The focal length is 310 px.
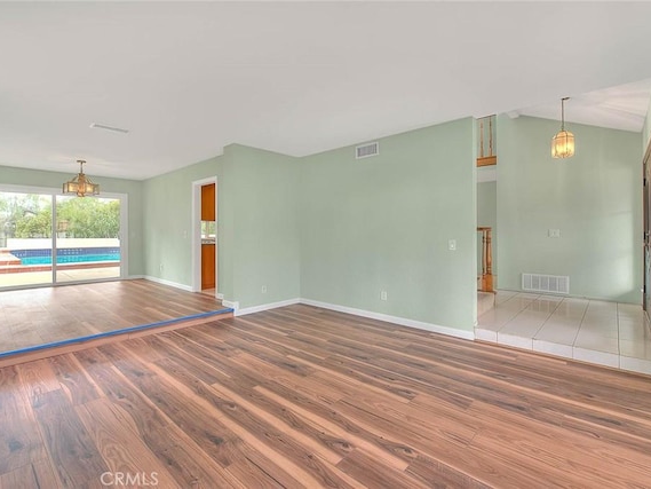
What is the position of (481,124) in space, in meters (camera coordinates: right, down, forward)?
(3.44, -2.65, 6.83)

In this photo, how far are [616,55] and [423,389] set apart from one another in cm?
308

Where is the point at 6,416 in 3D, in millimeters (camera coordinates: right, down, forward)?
(-2300, 1239, 2337)

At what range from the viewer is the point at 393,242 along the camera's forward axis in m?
4.54

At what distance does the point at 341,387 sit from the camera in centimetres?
266

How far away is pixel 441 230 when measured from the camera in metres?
4.05

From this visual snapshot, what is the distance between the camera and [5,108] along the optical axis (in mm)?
3574

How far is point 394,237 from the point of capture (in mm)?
4528

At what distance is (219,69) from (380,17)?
1.43 metres

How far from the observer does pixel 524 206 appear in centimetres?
585

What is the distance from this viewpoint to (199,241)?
6.33m

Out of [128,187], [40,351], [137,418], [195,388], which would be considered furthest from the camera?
[128,187]

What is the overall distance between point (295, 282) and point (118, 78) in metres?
3.90

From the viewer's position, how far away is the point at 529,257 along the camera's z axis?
19.0 feet

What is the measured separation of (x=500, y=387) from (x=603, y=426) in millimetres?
679

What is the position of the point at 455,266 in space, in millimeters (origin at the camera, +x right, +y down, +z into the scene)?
(1645, 274, 3907)

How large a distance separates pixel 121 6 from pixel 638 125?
21.5 ft

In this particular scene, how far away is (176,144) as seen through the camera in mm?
5026

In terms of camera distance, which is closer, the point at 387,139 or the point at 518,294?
the point at 387,139

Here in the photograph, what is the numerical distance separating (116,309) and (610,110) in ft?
25.8

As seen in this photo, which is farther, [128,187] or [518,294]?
[128,187]

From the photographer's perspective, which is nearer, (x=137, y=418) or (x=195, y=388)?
(x=137, y=418)

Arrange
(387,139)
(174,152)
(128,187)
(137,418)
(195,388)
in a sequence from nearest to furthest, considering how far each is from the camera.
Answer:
(137,418) < (195,388) < (387,139) < (174,152) < (128,187)
